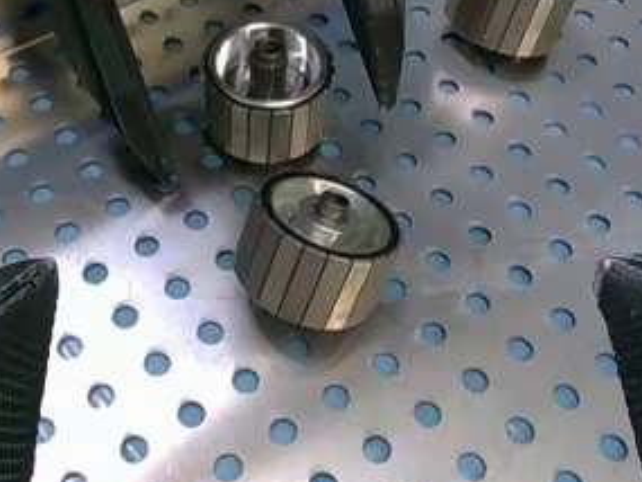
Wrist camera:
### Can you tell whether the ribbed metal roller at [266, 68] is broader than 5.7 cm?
no

